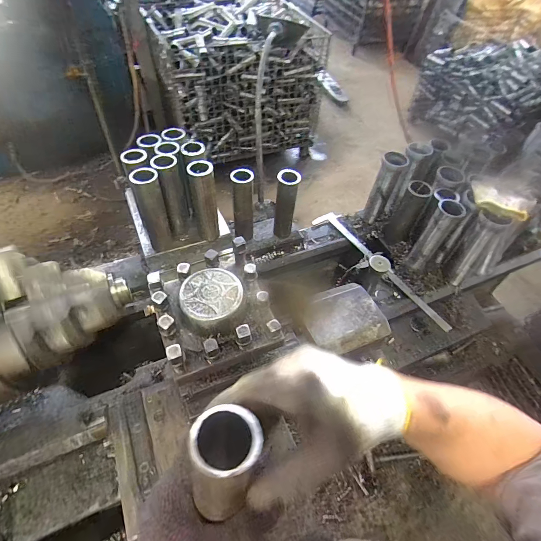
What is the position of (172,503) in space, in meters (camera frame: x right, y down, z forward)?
(-0.074, 0.176, 0.254)

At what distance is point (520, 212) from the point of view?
614 mm

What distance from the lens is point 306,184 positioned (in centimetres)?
223.0

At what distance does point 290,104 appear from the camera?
6.760 feet

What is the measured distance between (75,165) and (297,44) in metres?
1.607

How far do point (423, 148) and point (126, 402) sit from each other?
795 millimetres

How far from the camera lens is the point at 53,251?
176.8 cm

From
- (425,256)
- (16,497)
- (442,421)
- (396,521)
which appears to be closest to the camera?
(442,421)

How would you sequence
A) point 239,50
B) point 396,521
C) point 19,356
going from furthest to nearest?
point 239,50 → point 396,521 → point 19,356

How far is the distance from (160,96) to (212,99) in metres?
0.397

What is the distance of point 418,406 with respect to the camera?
27.7 cm

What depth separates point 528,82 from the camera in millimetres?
1861

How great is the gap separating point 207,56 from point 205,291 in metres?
1.754

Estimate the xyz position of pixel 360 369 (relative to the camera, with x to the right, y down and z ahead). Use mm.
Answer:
(79, 88, 295)

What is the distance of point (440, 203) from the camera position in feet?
2.183

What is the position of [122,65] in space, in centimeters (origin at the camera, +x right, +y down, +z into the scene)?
(-83.2, -115.2, 189.8)

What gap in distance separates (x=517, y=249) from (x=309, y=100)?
163.4cm

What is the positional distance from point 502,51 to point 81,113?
8.673ft

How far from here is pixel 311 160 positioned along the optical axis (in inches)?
91.51

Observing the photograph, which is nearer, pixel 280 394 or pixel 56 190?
pixel 280 394

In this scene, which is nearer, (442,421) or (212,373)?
(442,421)

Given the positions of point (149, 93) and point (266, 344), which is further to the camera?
point (149, 93)

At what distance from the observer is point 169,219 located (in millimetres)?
674
